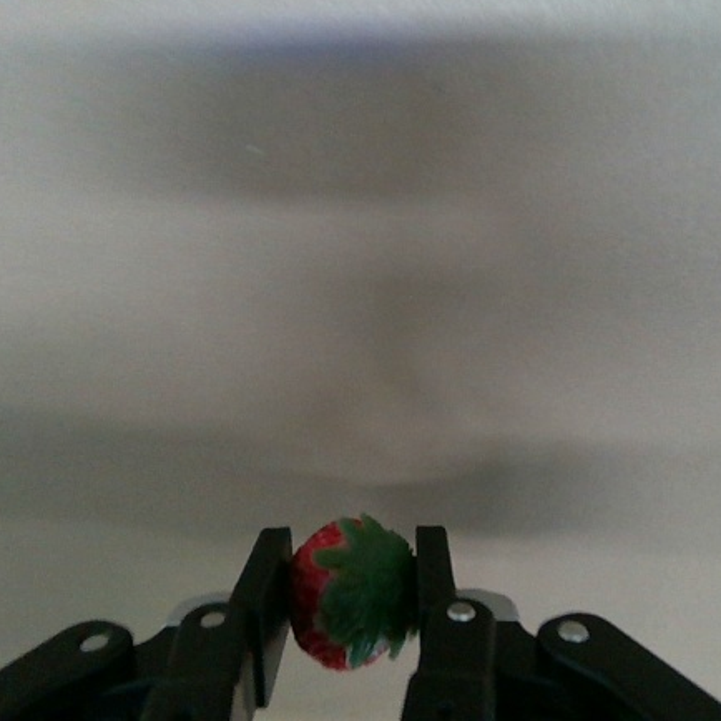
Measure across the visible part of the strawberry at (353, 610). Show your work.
Actual size ≈ 3.1 cm
Edge pixels: (353, 517), (353, 668)
Apparent size = 668 - 517 = 151 px
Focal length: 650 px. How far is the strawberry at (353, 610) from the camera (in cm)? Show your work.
Depth = focal length × actual size / apparent size = 650 × 3.1 / 151 = 13.3 cm
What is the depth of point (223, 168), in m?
0.133
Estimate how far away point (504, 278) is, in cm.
13.9
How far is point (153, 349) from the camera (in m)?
0.153
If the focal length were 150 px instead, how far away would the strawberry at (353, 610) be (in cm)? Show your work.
Depth = focal length × actual size / apparent size = 150 × 3.1 / 151 = 3.1 cm
